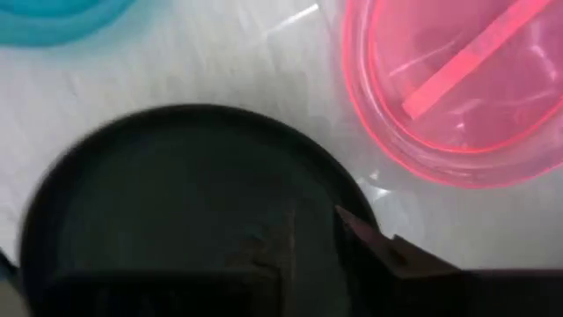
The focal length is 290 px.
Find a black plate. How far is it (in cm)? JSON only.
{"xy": [176, 194], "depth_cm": 16.0}
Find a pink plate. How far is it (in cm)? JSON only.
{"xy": [449, 88], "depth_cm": 15.9}
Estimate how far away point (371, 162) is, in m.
0.171
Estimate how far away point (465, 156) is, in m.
0.169
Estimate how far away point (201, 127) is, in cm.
15.2
